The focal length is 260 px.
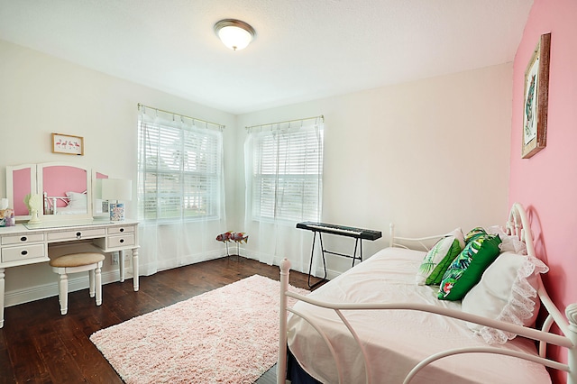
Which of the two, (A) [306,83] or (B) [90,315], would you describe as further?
(A) [306,83]

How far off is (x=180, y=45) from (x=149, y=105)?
1.47 meters

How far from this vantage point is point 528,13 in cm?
182

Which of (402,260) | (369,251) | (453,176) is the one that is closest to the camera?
(402,260)

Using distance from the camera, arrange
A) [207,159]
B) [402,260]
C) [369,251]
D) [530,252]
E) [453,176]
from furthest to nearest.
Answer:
[207,159]
[369,251]
[453,176]
[402,260]
[530,252]

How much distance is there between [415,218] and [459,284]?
159cm

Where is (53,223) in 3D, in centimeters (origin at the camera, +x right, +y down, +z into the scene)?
(-244, 32, 273)

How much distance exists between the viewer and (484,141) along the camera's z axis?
8.43ft

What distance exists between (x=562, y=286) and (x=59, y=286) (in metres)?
3.52

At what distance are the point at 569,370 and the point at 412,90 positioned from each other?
9.43 feet

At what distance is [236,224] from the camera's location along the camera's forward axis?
480cm

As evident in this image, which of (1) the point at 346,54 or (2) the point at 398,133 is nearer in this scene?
(1) the point at 346,54

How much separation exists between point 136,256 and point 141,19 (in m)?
2.41

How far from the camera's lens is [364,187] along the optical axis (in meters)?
3.33

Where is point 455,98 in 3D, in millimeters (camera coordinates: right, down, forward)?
(1727, -964, 2715)

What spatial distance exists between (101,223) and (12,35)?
1859 millimetres

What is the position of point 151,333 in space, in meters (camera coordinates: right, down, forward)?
(-1.12, 1.17, 2.16)

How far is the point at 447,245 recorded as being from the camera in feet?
5.94

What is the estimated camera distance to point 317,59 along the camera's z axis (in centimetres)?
258

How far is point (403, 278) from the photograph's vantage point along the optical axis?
189cm

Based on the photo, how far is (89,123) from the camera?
3.05 metres

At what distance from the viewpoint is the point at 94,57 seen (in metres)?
2.69

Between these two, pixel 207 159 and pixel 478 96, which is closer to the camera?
pixel 478 96
